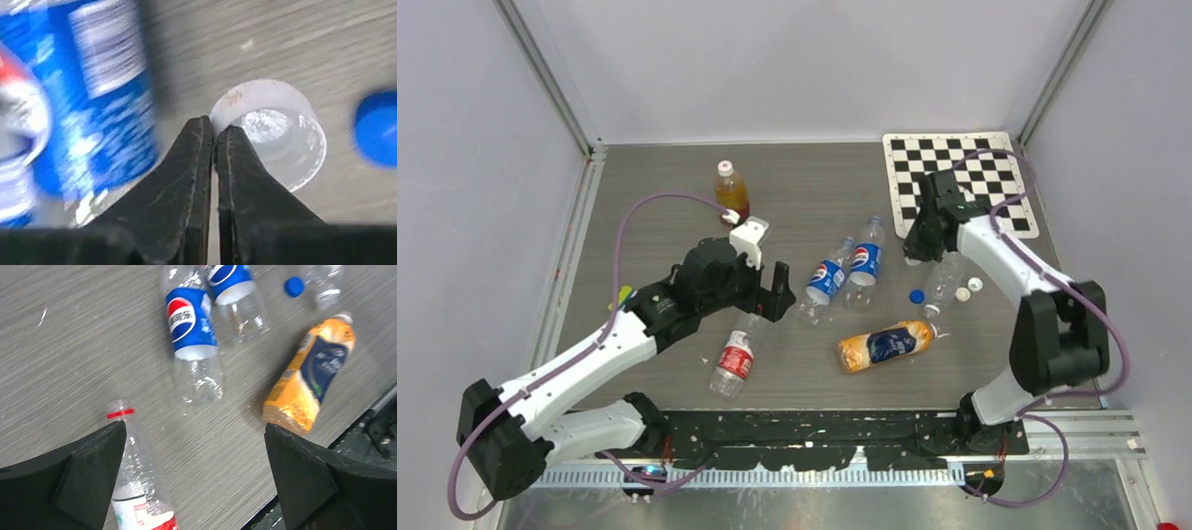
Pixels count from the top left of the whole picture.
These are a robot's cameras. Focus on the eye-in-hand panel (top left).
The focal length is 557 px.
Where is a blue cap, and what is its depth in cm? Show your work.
Location: (387, 127)
Opposite edges: (387, 88), (387, 167)
Apparent size = 167 - 88 = 79 px
Real size ~ 3.3 cm
Depth = focal length * real size / apparent size = 557 * 3.3 / 79 = 23.3 cm
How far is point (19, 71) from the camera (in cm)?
20.0
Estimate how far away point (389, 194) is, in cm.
24.7
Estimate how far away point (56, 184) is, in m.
0.21
